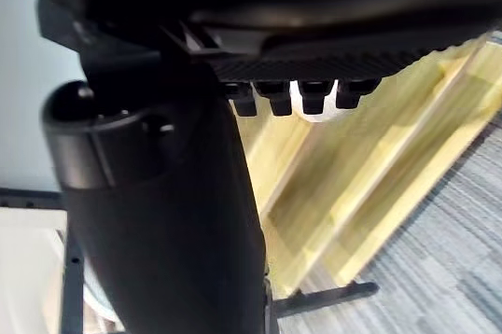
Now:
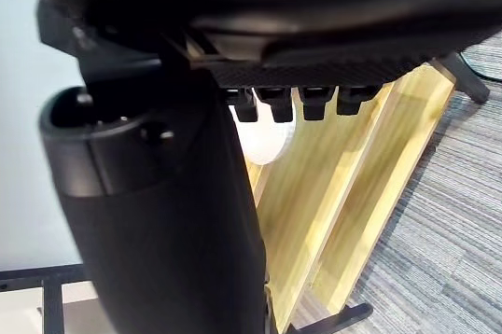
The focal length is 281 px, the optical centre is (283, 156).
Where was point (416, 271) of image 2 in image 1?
[432, 262]
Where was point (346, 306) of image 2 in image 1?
[353, 281]
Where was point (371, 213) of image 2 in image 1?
[400, 195]
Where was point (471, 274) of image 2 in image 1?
[491, 274]
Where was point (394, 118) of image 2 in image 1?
[448, 99]
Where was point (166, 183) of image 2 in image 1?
on the gripper
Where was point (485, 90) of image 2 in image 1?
out of view
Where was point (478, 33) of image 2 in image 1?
on the gripper
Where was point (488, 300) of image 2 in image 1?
out of view
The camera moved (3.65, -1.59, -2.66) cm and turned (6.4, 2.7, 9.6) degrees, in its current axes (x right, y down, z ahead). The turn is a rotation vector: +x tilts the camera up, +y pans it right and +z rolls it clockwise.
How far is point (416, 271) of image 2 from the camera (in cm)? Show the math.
Match in image 1: (432, 262)
Lens distortion: small
Corrected for the turn = (432, 262) rotated by (-6.4, -2.7, -9.6) degrees = (440, 270)
Disparity in x = 440 - 416 = 24 px
Pixels from centre = 440 - 283 = 157 px
Depth = (focal length × move right - pixels from centre × move ahead) / disparity = (281 × 3.65 - 157 × (-2.66)) / 24 = (1025.65 - (-417.62)) / 24 = 1443.27 / 24 = 60.1 cm
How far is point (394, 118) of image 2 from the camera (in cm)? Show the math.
Match in image 1: (448, 99)
Lens distortion: small
Corrected for the turn = (448, 99) rotated by (-6.4, -2.7, -9.6) degrees = (419, 108)
Disparity in x = 419 - 394 = 25 px
Pixels from centre = 419 - 283 = 136 px
Depth = (focal length × move right - pixels from centre × move ahead) / disparity = (281 × 3.65 - 136 × (-2.66)) / 25 = (1025.65 - (-361.76)) / 25 = 1387.41 / 25 = 55.5 cm
